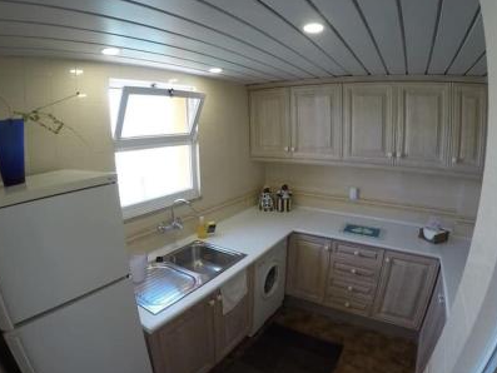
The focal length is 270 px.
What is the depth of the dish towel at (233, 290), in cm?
190.4
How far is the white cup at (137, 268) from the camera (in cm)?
178.6
